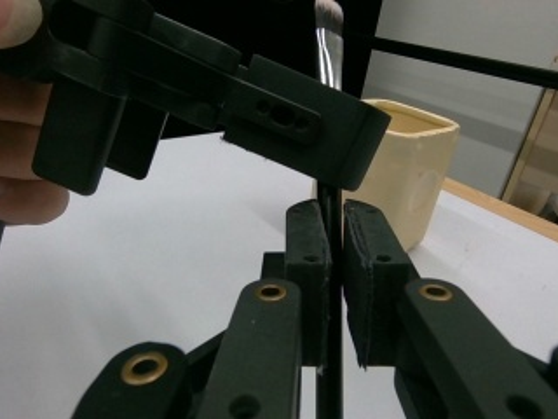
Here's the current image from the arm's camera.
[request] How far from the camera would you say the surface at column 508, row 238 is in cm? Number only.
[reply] 34.9
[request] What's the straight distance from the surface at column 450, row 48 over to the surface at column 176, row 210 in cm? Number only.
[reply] 138.5
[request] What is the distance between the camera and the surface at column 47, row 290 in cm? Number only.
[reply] 24.2
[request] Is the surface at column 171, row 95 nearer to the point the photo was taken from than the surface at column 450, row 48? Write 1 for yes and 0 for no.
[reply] 1
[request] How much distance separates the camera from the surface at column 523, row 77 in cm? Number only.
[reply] 94.9
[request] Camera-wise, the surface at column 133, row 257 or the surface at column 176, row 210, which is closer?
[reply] surface at column 133, row 257
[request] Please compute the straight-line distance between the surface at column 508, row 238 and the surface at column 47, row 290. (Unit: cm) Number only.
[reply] 37.8
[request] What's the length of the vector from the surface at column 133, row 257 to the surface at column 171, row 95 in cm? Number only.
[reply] 21.5
